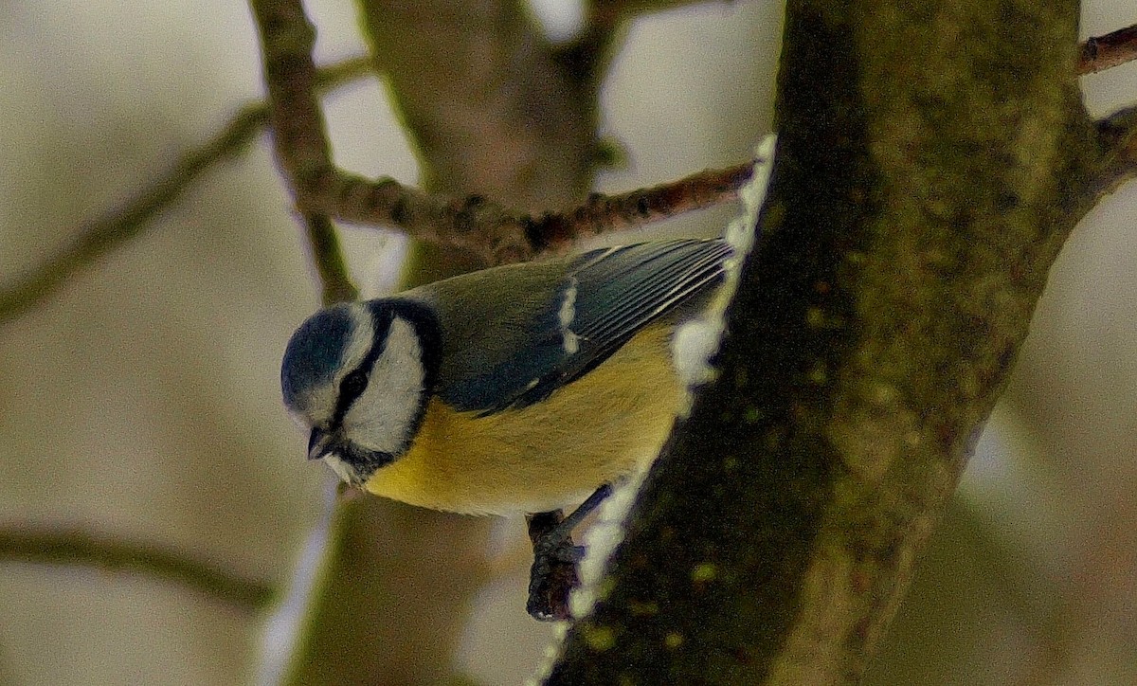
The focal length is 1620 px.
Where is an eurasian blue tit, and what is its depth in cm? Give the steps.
Position in the image: (502, 377)
Endpoints: (308, 428), (721, 278)
Size in pixels = √((721 − 308)² + (428 − 278)²) = 439 px
Actual size ≈ 8.2 cm
Distance = focal length × actual size ÷ size in pixels = 1620 × 8.2 ÷ 439 = 30.3 cm
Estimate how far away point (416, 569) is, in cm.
37.4
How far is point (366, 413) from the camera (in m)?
0.30
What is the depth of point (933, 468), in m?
0.20
